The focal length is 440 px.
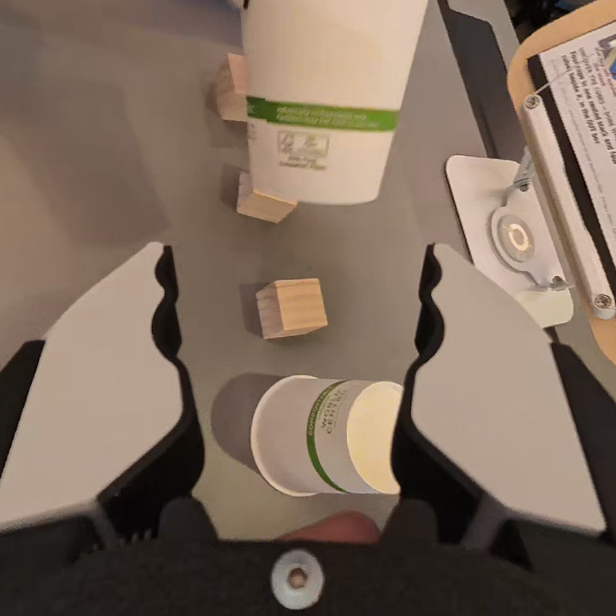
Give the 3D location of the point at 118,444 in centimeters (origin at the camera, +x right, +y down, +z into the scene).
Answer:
(-3.0, 2.1, 7.0)

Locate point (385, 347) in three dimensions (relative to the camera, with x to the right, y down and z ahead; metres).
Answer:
(0.073, 0.034, 0.417)

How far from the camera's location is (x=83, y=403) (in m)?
0.075

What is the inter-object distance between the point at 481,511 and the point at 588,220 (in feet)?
1.336

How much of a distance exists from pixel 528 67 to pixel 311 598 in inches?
19.36

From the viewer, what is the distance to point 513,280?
0.530 metres

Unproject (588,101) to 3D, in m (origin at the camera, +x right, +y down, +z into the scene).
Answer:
(0.253, -0.189, 0.385)

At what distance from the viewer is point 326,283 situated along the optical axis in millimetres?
401

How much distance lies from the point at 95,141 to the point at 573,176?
0.410 m

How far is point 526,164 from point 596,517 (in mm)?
524

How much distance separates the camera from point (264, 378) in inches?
13.84

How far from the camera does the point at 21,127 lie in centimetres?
30.1

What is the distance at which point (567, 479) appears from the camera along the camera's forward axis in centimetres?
6.6

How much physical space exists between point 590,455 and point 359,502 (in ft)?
1.073

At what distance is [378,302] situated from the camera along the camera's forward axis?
0.426 m

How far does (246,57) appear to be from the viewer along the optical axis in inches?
6.93

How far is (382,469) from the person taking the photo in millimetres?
258
